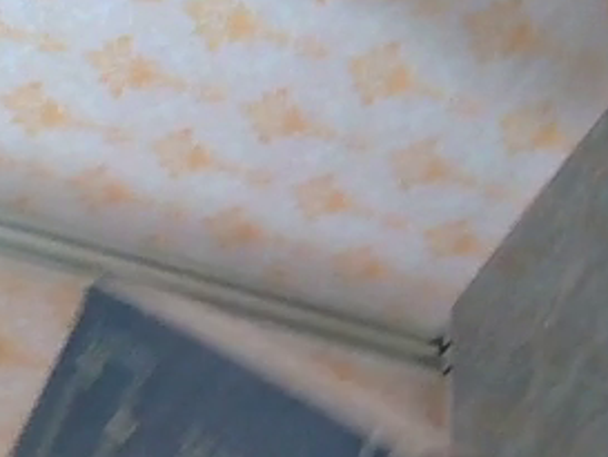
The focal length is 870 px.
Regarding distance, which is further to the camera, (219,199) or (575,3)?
(219,199)

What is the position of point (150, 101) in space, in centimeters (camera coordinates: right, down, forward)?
(-12.2, -9.9, 70.9)

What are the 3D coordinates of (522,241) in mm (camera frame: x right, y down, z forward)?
(180, 12, 714)

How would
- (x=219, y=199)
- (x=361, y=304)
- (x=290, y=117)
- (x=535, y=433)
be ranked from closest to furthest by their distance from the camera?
(x=535, y=433) → (x=290, y=117) → (x=219, y=199) → (x=361, y=304)

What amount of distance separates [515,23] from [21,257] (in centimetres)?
48.9

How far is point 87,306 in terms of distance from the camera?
20.3 centimetres

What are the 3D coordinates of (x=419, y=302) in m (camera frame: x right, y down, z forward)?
(0.114, 0.073, 0.855)

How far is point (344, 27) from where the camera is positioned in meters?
0.634

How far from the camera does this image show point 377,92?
67.2 centimetres

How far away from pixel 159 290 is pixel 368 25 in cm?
34.1

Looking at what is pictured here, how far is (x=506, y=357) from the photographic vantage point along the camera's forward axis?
67.6 cm

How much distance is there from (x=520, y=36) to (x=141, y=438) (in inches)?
20.58

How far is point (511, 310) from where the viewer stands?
0.694 metres

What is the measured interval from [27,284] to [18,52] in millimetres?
226

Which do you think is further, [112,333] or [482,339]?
[482,339]

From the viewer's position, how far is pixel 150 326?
0.586ft

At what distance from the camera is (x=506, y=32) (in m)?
0.619

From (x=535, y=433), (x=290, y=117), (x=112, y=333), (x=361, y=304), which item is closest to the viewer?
(x=112, y=333)

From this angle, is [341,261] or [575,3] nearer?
[575,3]

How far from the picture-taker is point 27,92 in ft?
2.346

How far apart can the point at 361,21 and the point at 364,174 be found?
0.489 feet

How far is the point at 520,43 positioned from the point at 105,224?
1.355ft

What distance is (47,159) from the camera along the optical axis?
0.769 m
